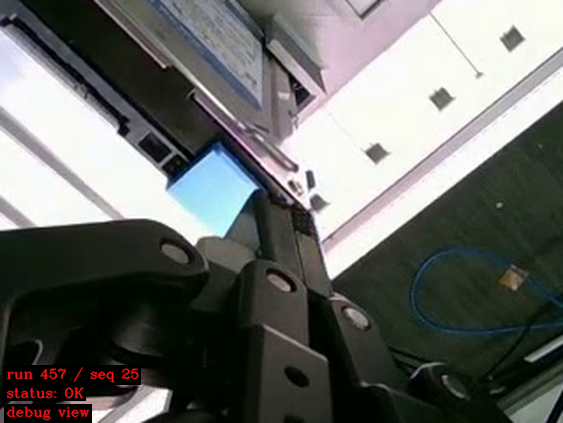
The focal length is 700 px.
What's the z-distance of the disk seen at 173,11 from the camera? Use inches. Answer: 8 in
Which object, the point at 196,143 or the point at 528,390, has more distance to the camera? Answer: The point at 528,390
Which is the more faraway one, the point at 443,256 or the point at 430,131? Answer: The point at 443,256
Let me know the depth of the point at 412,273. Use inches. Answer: 54 in
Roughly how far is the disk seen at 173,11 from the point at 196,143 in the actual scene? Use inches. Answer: 2 in
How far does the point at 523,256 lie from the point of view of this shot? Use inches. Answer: 54 in
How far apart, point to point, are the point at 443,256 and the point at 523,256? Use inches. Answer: 6 in
